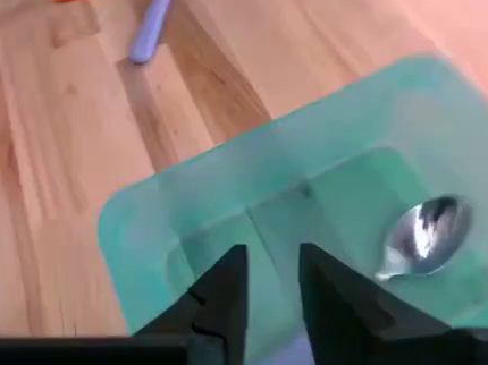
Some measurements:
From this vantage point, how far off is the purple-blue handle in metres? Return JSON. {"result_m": 0.296}
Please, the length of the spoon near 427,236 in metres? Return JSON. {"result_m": 0.054}
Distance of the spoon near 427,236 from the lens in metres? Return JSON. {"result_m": 0.199}
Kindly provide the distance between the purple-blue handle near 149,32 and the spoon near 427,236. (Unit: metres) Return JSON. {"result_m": 0.253}
